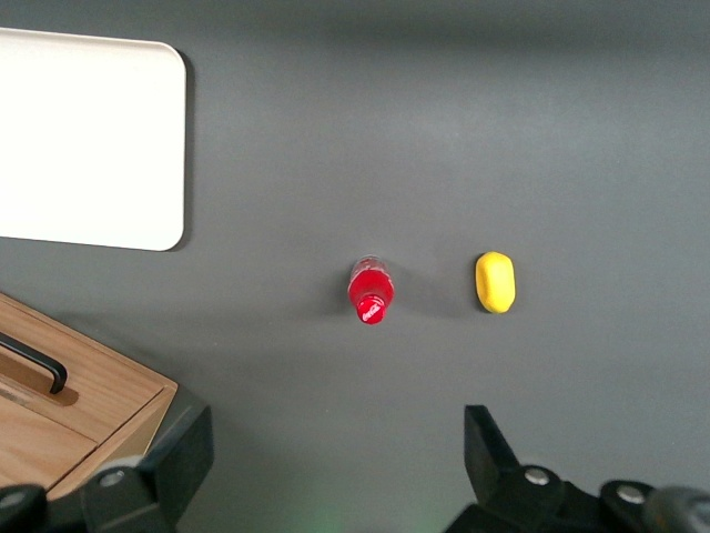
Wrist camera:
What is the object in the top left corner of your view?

A flat white board or tray with rounded corners

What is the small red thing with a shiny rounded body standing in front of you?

A small red bottle

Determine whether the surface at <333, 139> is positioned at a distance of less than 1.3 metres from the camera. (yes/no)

Yes

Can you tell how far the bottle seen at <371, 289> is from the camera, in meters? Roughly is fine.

The range from the camera to the bottle seen at <371, 289> is 0.44 metres.

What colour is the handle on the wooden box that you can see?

Black

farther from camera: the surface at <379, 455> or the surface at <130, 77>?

Of the surface at <379, 455> and the surface at <130, 77>, the one farther from the camera is the surface at <379, 455>.

